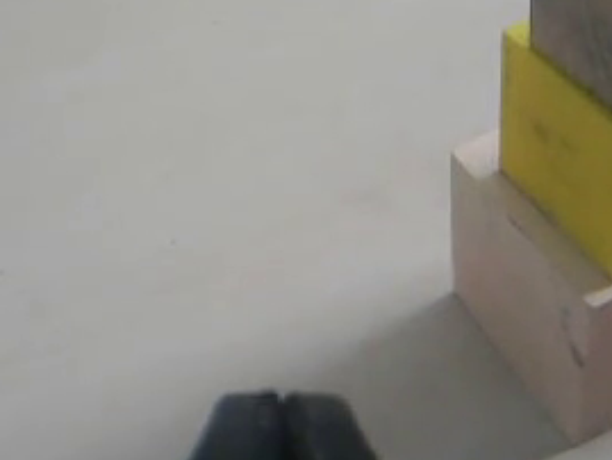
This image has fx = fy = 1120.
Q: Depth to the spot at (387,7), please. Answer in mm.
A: Around 570 millimeters.
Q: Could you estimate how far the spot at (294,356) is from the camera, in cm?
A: Around 43.3 centimeters.
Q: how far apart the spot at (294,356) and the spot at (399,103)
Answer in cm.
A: My estimate is 14.7 centimeters.
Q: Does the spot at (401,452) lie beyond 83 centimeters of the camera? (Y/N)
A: N
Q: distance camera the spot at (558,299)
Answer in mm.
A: About 356 millimeters.
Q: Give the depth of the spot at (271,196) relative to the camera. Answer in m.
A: Approximately 0.490 meters.
